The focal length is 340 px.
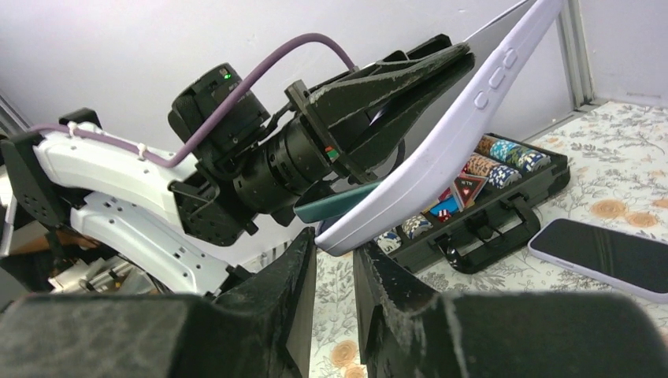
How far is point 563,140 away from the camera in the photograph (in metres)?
0.629

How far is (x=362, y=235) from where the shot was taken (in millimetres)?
114

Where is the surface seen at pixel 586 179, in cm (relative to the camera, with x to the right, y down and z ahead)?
(38.0, -2.0, 51.5)

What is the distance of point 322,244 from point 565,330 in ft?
0.303

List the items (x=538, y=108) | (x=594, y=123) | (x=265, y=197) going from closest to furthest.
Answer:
(x=265, y=197) → (x=594, y=123) → (x=538, y=108)

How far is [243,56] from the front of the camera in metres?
0.632

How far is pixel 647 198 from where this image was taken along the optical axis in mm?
438

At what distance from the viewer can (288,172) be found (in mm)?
248

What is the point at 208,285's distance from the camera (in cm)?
42.3

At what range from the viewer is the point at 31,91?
60.2 cm

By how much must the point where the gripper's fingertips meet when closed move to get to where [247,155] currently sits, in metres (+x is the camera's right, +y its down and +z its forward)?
(-0.071, -0.048, 0.123)

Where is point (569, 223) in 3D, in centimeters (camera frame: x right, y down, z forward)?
(30.8, 4.0, 44.8)

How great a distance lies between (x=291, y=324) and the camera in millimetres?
69

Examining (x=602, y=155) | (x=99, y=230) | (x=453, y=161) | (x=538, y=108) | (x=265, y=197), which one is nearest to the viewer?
(x=453, y=161)

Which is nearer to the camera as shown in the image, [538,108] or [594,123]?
[594,123]

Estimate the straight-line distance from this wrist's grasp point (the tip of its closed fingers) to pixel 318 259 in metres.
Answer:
0.538

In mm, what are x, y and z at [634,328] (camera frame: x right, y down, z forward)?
(28, 13, 32)

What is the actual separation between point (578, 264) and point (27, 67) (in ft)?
2.942

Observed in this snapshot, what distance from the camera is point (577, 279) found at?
0.390 m

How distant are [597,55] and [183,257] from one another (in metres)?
0.834

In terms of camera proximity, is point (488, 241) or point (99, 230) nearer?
point (99, 230)

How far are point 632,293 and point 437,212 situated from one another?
0.813 ft

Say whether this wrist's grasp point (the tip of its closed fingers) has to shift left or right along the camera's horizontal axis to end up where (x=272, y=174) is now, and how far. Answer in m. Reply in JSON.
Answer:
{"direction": "left", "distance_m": 0.047}

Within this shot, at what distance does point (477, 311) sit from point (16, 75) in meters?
0.830

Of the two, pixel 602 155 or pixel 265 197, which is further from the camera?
pixel 602 155

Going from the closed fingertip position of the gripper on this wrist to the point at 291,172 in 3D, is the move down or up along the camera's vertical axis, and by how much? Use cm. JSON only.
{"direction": "up", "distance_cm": 3.3}

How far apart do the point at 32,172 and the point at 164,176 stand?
0.530 feet
